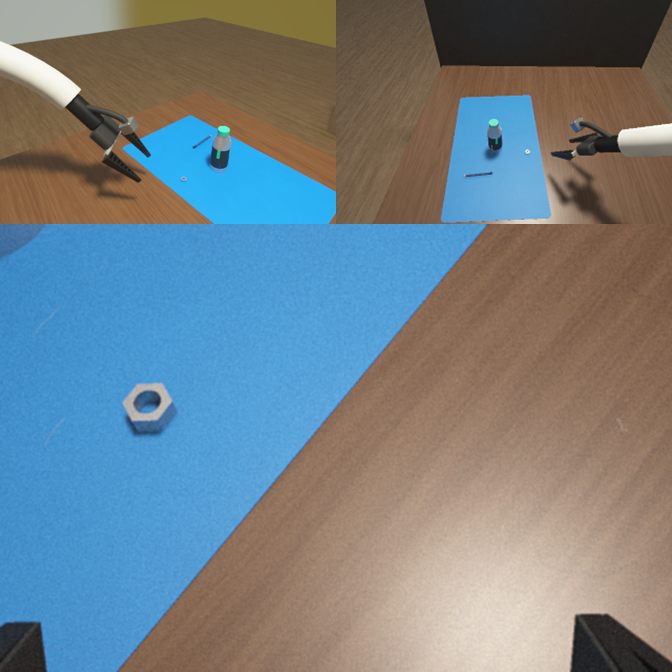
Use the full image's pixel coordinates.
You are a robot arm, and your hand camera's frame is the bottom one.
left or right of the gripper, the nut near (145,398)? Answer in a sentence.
Horizontally, the nut near (145,398) is offset from the gripper to the left.
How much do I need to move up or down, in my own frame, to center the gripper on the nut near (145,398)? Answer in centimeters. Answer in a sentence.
The TCP, moving up or down in the tool frame to center on the nut near (145,398), needs to go 1.6 cm up.
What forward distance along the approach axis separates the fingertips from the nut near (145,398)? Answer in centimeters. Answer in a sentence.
Moving straight along its axis, the tool tip reaches the level of the nut near (145,398) after 11.6 cm.
